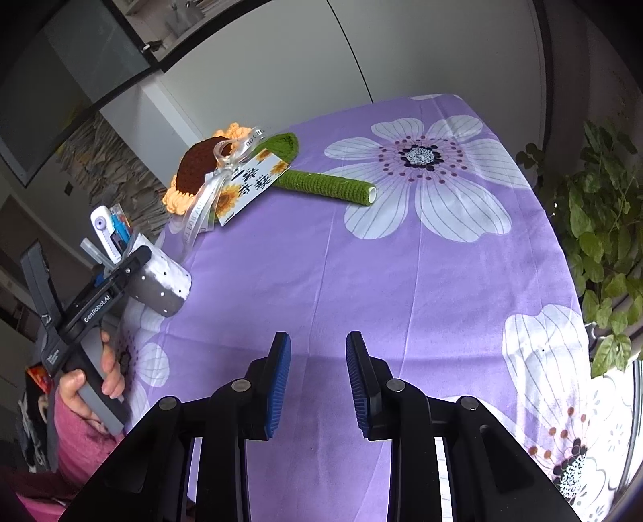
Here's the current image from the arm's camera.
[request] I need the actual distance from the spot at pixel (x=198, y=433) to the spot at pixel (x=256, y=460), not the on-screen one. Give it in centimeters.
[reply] 11.8 cm
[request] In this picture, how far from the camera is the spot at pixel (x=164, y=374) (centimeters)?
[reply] 22.3 cm
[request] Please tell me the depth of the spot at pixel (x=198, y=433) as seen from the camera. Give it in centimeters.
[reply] 6.2 cm
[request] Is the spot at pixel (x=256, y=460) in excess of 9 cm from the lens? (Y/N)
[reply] Y
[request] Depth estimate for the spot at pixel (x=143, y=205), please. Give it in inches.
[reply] 40.2 in
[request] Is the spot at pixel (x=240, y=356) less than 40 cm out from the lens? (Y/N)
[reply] Y
